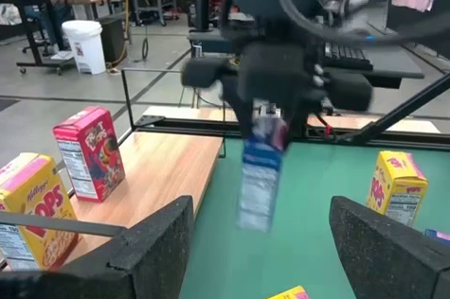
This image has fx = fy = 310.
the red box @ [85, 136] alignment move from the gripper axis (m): 0.210 to the left, 0.061 down
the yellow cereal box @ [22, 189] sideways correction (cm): 21.8 to the left
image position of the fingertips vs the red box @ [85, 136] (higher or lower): lower
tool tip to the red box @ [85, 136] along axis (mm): 295
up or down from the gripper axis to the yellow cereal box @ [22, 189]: down
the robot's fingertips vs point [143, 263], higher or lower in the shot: higher
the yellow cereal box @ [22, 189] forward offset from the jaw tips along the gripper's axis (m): 0.169
